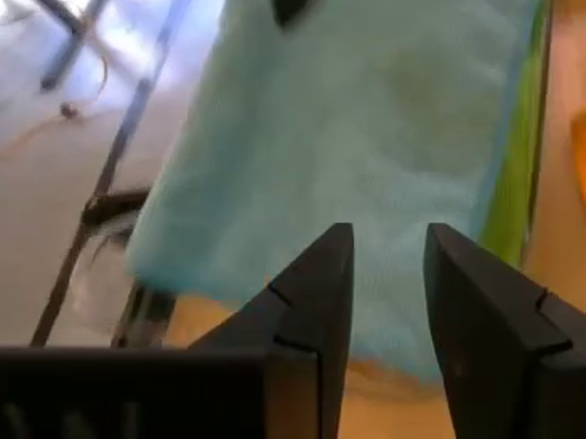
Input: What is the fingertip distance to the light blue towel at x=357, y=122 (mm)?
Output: 127 mm
